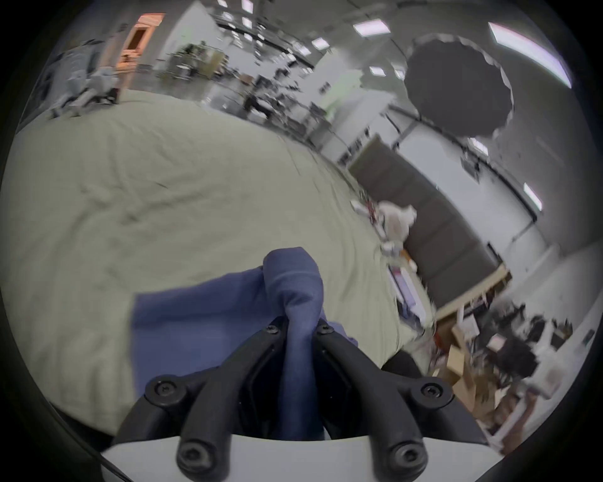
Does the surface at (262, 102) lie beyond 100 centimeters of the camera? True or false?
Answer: True
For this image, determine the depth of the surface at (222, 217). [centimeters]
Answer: Roughly 29.4 centimeters.
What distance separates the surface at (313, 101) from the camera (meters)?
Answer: I'd say 4.358 meters.
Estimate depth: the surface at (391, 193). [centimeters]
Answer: Its depth is about 91.6 centimeters.
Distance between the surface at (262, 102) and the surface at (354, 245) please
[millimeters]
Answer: I get 3971 millimeters.
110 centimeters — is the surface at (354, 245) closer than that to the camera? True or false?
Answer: True
